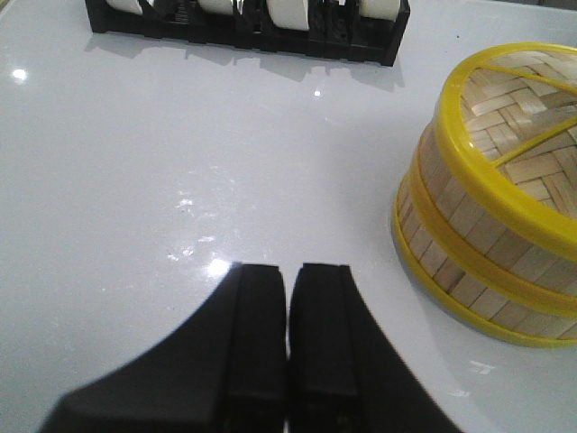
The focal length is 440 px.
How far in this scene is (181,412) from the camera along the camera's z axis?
0.061m

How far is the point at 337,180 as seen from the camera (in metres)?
0.464

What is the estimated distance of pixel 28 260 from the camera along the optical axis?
1.201 feet

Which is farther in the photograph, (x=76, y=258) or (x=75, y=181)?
(x=75, y=181)

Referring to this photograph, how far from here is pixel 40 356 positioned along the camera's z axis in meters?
0.319

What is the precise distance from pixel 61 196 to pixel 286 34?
1.133ft

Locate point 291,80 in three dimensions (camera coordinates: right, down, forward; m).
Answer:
(0.003, -0.148, 0.566)

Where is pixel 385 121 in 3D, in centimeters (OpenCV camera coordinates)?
(11.6, -9.1, 53.6)

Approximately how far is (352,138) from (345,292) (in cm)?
42.2

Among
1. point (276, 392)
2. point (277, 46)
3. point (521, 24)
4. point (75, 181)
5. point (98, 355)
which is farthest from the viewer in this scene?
point (521, 24)

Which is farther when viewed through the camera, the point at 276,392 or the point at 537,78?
the point at 537,78

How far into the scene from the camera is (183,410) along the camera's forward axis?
62 millimetres

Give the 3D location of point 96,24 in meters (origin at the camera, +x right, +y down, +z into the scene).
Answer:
(-0.248, -0.221, 0.573)

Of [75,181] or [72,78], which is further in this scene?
[72,78]

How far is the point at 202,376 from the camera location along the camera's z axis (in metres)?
0.070

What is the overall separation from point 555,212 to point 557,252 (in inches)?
1.18

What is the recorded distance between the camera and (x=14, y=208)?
39.6 cm

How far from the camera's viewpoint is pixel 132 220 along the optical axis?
0.402 m

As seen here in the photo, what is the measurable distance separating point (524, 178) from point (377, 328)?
9.41 inches

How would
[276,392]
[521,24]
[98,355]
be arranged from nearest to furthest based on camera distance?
[276,392], [98,355], [521,24]

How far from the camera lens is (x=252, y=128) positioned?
50.0 cm

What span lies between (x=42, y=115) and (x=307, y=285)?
0.470 metres

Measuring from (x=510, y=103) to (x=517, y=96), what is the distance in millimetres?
10
